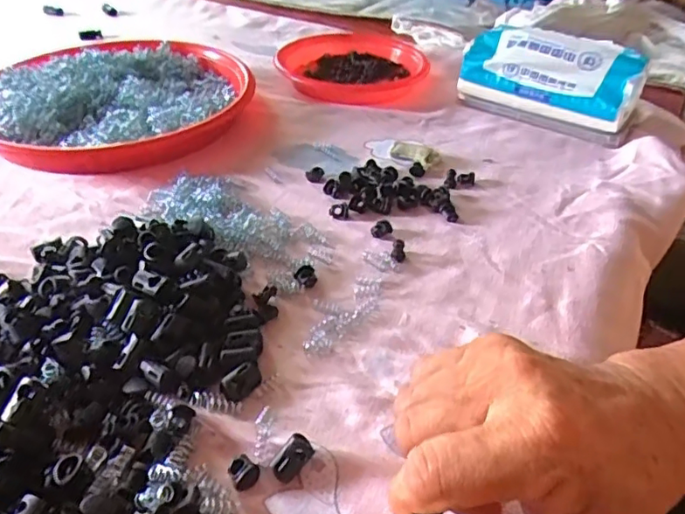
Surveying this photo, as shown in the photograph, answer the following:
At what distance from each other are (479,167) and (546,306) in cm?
17.4

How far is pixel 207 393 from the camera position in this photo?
274mm

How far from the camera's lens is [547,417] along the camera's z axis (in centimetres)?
18.1

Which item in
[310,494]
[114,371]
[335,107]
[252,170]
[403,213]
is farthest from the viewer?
[335,107]

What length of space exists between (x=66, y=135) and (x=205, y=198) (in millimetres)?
150

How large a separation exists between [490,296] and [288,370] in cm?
13.6

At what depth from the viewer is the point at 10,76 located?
0.523 metres

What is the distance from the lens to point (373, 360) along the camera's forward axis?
304mm

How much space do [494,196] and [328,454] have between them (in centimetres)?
26.7

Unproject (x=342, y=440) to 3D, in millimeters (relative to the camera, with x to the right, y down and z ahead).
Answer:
(0, 88, 267)

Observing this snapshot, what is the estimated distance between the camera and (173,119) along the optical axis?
0.477 meters

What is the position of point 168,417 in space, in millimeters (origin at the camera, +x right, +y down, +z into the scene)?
(-81, 74, 259)

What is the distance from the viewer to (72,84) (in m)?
0.511

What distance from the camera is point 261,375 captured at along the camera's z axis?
11.35 inches

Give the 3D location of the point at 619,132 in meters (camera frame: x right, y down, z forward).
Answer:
(0.262, -0.118, 0.528)

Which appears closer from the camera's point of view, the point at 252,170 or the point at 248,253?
the point at 248,253

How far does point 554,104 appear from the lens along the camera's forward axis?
0.549 m

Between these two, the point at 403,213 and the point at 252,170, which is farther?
the point at 252,170

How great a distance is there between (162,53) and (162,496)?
0.518 metres

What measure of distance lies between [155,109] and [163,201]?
0.123 metres

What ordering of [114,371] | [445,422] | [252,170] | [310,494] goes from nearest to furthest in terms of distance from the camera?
[445,422] → [310,494] → [114,371] → [252,170]

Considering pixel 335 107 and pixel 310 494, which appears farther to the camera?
pixel 335 107

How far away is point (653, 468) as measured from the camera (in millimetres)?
193
